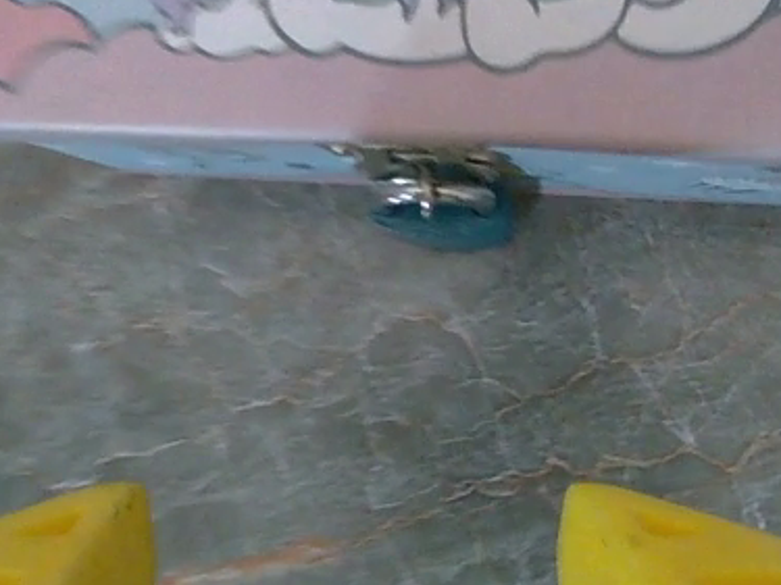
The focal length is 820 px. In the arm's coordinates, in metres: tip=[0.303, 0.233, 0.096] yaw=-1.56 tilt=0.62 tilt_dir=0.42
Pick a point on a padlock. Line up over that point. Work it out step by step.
Padlock: pixel (450, 209)
Going straight down, the gripper lands at: (457, 427)
Offset right in the image ~ 0.004 m
Offset up in the image ~ 0.041 m
Image right, in the arm's axes = (cos(yaw), sin(yaw)) = (cos(-1.56), sin(-1.56)) = (0.011, -1.000)
Image up, in the arm's axes = (-sin(yaw), cos(yaw)) = (1.000, 0.011)
Move = offset right * image right + offset up * image up = 0.004 * (0.011, -1.000) + 0.041 * (1.000, 0.011) = (0.041, -0.004) m
Target = tip + move = (0.303, 0.233) + (0.041, -0.004) = (0.344, 0.229) m
Distance to move = sqrt(0.041**2 + (-0.004)**2) = 0.041 m
Lined up to begin with (within 0.02 m)? 0.041 >= 0.02, so no
